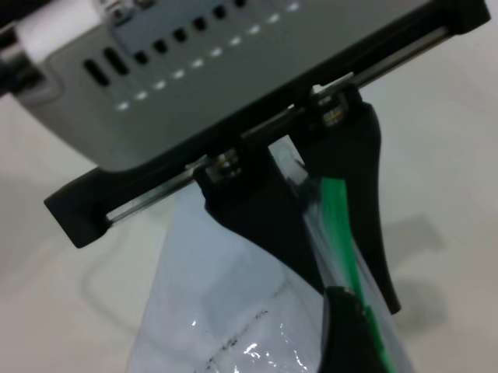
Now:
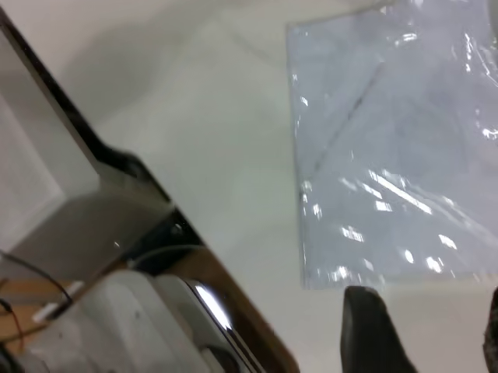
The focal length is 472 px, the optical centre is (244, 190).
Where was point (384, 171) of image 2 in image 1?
out of view
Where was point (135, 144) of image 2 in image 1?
out of view
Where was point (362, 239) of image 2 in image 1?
out of view
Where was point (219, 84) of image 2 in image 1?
[41, 217]
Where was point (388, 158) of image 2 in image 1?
out of view
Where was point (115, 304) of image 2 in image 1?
out of view
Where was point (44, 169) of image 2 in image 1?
out of view
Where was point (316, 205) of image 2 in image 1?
out of view
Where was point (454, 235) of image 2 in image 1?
out of view
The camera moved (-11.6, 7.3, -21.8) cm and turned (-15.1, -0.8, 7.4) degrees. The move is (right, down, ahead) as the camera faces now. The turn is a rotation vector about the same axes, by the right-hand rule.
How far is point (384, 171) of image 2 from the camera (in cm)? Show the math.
Match in image 1: out of view, so can't triangulate
Depth by eye ~ 48.9 cm
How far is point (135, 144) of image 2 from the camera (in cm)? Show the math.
Match in image 1: out of view, so can't triangulate
Depth by eye ~ 58.5 cm
